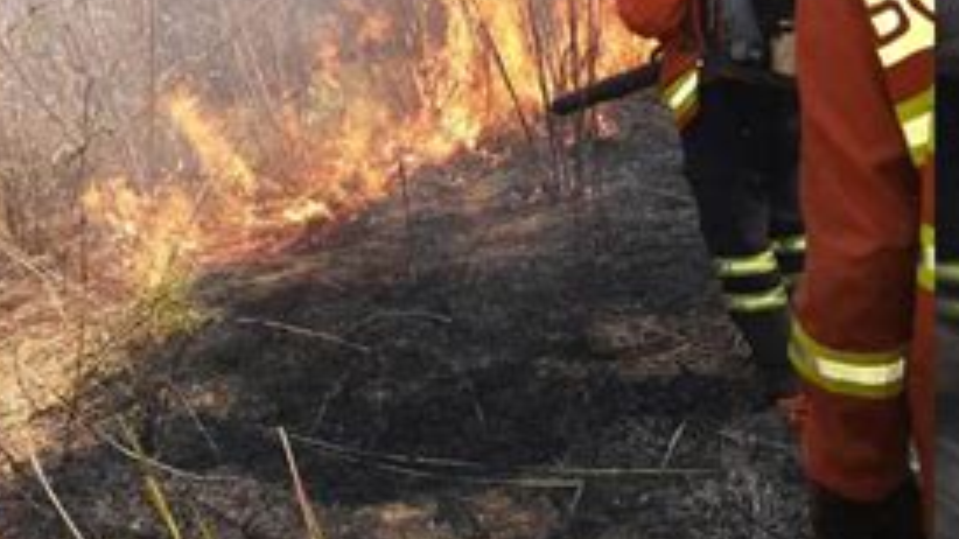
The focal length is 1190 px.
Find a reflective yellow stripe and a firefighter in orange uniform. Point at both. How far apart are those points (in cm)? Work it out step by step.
Reflective yellow stripe: pixel (848, 369), depth ~ 122.6 cm
Firefighter in orange uniform: pixel (869, 204), depth ~ 114.8 cm
Difference across the image ~ 17.2 cm
Depth difference = 122.6 - 114.8 = 7.8 cm
Distance = sqrt(difference across the image**2 + depth difference**2) = sqrt(17.2**2 + 7.8**2) = 18.9 cm
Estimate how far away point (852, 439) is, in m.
1.265
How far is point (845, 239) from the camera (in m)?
1.179
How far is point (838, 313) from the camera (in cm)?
120.2
